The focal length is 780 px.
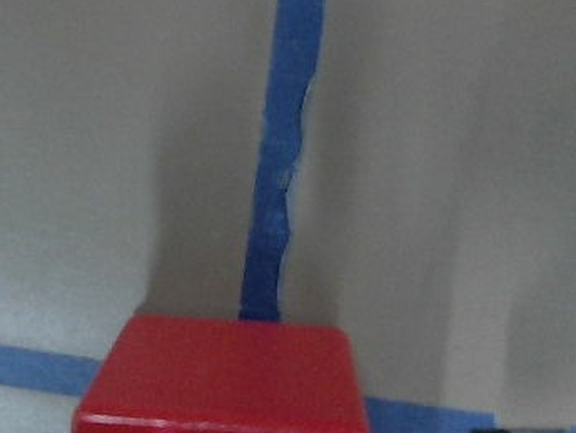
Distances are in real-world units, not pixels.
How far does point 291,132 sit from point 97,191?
0.147ft

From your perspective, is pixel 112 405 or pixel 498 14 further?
pixel 498 14

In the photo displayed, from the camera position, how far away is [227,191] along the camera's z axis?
0.558 ft

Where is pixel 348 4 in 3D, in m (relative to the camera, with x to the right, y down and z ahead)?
(0.012, -0.044, 0.161)

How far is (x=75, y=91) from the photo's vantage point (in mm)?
165

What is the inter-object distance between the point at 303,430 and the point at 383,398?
0.055m

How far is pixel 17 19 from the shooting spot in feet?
0.530

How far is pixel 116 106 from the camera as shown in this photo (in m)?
0.166

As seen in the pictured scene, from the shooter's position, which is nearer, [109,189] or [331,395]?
[331,395]

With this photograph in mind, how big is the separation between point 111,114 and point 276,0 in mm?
43

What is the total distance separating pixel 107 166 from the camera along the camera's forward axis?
0.554 ft

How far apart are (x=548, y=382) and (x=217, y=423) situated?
85 millimetres

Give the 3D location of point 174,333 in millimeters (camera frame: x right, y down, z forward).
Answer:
(-24, 25, 165)

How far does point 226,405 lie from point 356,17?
8.2 centimetres

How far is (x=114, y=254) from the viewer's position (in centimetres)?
17.4

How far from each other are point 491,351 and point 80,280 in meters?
0.093

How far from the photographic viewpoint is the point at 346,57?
0.164m

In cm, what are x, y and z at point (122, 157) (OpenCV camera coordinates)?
(-3.6, -1.3, 16.8)

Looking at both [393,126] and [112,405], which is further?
[393,126]

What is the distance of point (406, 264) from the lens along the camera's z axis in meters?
0.174

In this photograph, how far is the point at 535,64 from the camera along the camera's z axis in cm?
16.4
